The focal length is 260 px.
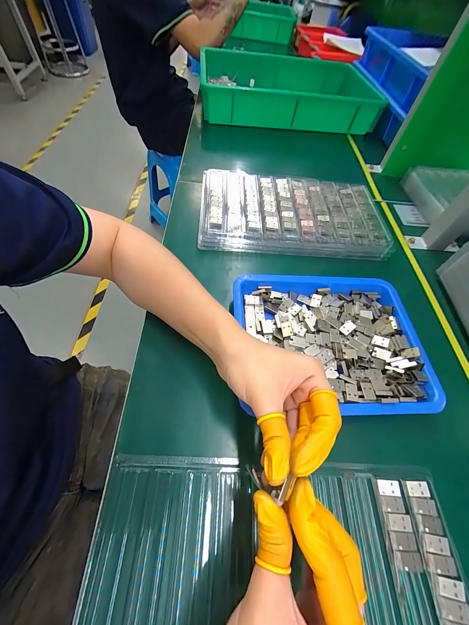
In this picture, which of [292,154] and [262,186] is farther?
[292,154]

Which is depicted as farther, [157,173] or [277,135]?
[157,173]

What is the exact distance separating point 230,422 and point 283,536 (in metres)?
0.130

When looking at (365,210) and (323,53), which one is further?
(323,53)

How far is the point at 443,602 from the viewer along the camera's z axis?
194 mm

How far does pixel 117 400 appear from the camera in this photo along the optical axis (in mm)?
415

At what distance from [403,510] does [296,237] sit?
12.82 inches

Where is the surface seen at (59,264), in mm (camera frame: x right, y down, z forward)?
(-180, -49, 263)

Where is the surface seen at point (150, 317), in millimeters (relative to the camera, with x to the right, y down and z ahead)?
(-98, 6, 298)

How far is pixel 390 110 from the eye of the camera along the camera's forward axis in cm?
58.2

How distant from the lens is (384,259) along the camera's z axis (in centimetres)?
40.0

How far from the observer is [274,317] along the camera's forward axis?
31.6 centimetres

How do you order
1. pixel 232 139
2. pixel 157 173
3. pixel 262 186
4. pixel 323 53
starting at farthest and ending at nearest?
1. pixel 157 173
2. pixel 323 53
3. pixel 232 139
4. pixel 262 186

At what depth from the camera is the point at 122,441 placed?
0.238m

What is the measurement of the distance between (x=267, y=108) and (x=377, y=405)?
0.659m

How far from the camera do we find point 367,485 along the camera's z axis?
23.2cm

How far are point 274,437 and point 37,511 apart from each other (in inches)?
13.06

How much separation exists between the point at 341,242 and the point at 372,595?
375 mm

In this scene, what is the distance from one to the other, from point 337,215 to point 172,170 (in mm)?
1004

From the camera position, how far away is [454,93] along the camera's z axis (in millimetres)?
453

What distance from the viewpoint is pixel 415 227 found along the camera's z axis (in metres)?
0.453

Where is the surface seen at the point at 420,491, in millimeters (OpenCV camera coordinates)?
(168, 162, 231)

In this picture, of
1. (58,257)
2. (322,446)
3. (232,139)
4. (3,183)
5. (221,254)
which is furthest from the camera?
(232,139)
